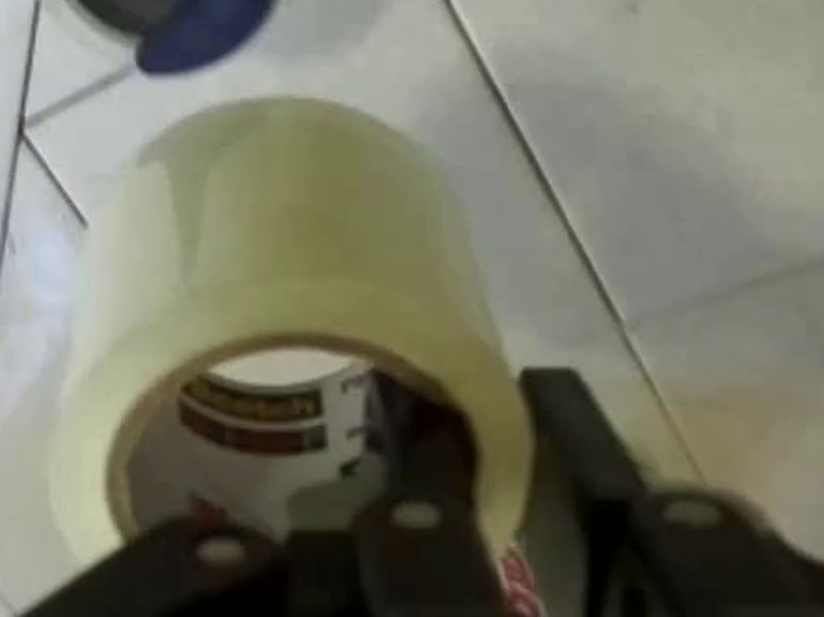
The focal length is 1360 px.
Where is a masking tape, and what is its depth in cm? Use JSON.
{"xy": [272, 229], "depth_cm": 15.7}
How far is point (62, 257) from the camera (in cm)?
35.9
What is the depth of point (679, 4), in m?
0.28
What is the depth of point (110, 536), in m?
0.16
